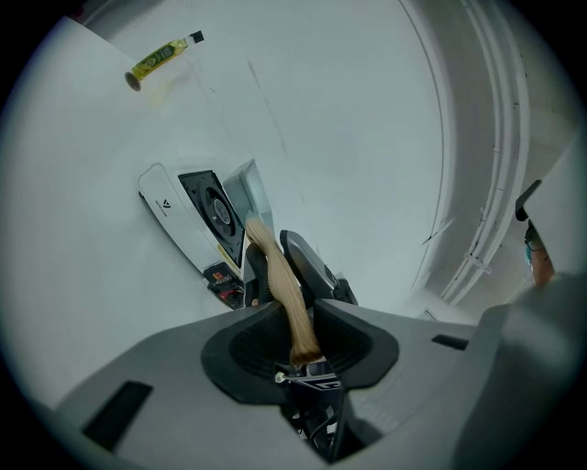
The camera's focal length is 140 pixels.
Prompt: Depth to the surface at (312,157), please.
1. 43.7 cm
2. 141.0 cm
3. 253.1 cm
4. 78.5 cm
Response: 1

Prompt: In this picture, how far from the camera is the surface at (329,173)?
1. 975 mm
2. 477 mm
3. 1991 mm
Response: 2

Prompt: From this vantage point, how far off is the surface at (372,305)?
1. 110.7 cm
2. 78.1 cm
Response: 1

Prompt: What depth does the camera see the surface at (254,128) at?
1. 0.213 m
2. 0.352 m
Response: 2

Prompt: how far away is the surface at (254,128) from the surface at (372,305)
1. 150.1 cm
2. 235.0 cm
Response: 1

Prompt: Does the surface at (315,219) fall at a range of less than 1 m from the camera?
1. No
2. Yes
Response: 2

